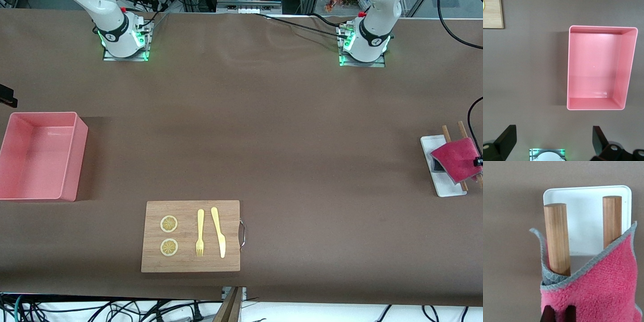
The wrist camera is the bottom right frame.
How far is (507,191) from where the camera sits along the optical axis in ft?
0.883

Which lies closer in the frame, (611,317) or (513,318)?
(611,317)

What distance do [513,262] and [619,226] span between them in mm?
184

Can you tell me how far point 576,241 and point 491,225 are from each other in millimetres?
116

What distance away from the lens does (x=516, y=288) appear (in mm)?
318

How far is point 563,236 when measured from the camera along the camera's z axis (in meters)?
0.144

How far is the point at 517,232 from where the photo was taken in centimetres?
28.7

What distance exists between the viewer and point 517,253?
298 mm

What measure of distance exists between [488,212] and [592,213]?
135mm

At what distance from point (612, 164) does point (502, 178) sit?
0.441 ft

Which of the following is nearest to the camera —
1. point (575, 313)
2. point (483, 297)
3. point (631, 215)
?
point (575, 313)

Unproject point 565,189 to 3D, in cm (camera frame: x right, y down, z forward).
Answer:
(0.3, -6.3, 25.5)

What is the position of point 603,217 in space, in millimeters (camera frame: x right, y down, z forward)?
(32, -19, 165)

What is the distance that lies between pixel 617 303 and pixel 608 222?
6.3 centimetres

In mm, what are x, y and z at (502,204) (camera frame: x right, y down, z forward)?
(-78, -48, 275)

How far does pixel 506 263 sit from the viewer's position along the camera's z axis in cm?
30.5

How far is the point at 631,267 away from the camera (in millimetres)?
167

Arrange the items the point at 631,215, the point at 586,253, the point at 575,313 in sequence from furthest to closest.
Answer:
the point at 586,253, the point at 631,215, the point at 575,313

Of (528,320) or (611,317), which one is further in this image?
(528,320)

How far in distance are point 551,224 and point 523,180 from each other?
0.468 ft

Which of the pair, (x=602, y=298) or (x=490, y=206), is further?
(x=490, y=206)

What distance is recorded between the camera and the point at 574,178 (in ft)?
0.835

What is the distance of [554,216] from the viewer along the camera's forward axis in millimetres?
139
